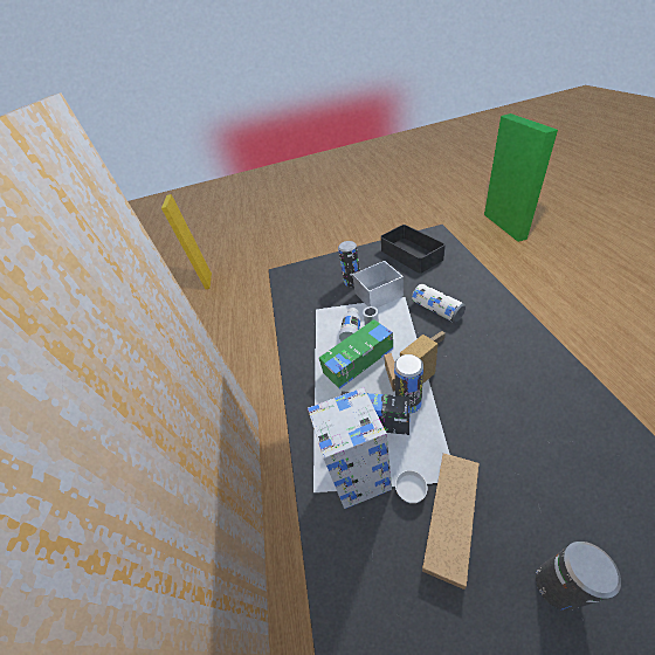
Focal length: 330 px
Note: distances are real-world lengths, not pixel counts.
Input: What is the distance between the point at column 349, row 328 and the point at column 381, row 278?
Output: 256 millimeters.
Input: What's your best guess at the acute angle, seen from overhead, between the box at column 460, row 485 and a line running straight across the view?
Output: 68 deg.
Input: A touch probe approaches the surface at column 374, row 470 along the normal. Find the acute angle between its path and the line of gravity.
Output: 90 deg.
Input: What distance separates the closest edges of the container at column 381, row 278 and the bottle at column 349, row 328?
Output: 42 millimeters.
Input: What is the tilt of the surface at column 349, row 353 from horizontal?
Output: 1 deg.
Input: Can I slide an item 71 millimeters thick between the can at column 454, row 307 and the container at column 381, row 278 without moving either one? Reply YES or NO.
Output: NO.
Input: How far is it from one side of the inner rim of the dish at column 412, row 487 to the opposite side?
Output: 51 millimeters.
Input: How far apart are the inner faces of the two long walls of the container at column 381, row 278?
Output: 92 millimeters.
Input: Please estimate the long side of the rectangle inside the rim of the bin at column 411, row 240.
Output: 185 millimeters.
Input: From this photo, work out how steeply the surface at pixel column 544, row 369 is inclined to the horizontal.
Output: 0 deg.
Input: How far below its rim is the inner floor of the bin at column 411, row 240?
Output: 51 millimeters.
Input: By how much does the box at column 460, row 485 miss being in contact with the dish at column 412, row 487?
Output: 14 millimeters.
